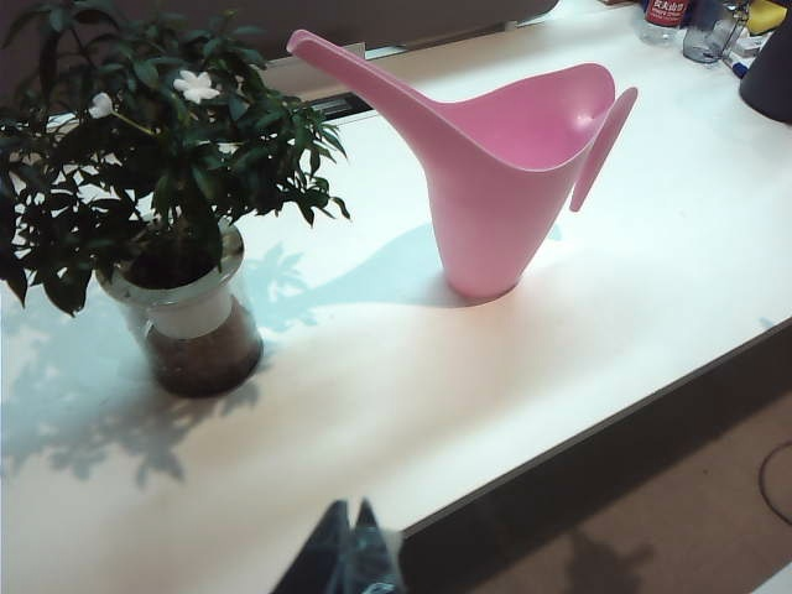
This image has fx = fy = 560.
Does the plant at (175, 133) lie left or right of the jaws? left
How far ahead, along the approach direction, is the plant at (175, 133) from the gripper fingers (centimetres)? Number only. 24.1
